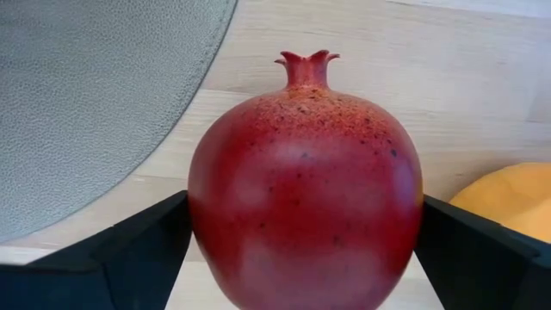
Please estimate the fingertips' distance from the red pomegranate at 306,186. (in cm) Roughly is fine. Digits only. 4
